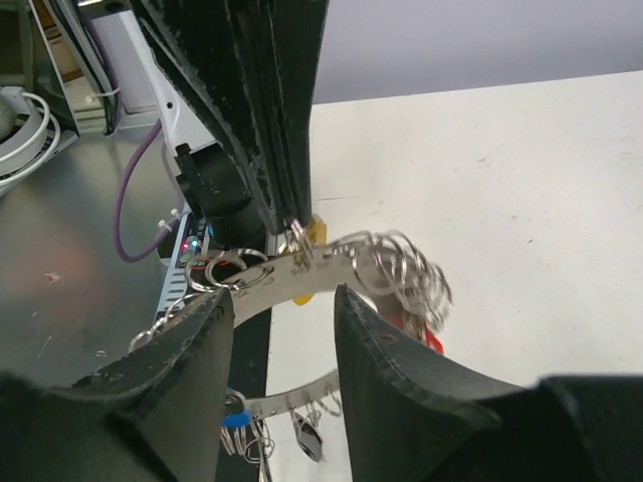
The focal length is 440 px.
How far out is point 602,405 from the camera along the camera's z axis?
1.31 inches

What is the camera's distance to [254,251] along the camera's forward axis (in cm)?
48.1

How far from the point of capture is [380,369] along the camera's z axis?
3.20 inches

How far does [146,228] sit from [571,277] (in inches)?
18.80

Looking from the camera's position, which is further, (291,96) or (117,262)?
(117,262)

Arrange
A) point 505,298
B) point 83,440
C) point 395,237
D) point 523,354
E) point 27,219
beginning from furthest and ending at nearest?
point 27,219, point 395,237, point 505,298, point 523,354, point 83,440

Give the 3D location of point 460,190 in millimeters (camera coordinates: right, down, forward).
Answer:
(162, -59, 523)

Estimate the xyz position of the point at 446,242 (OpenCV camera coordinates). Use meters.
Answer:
(0.133, 0.002, 0.476)

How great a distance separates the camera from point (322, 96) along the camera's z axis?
0.761 m

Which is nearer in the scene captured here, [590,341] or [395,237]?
[590,341]

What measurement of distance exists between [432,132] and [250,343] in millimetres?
373

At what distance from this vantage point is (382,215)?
51.1 centimetres

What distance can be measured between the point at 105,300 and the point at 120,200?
0.158 meters

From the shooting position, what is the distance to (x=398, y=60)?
71.5 cm

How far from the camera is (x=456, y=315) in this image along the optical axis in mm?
419

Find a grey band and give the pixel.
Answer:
[317,268]

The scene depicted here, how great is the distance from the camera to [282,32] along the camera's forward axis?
0.328ft

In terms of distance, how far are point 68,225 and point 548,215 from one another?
1.924 feet
